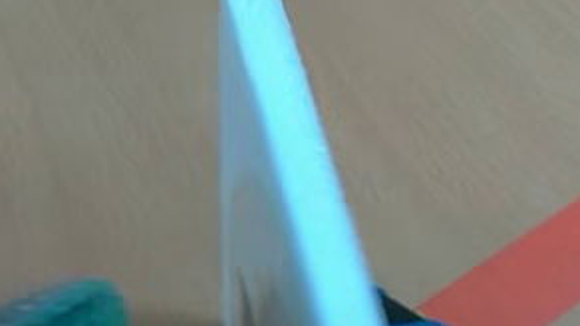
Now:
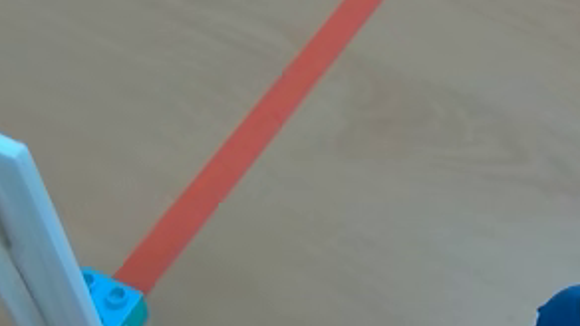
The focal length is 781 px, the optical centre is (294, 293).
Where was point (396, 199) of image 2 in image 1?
out of view
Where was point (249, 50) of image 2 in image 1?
out of view
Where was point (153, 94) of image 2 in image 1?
out of view
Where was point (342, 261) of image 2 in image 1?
out of view
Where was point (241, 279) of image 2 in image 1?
out of view
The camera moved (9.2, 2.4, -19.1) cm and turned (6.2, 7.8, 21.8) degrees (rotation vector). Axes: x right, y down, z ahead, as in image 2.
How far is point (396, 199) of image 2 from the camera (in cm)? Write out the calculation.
In image 1: out of view, so can't triangulate
Depth by eye ~ 39.2 cm
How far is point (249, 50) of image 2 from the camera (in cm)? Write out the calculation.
In image 1: out of view, so can't triangulate
Depth by eye ~ 45.0 cm
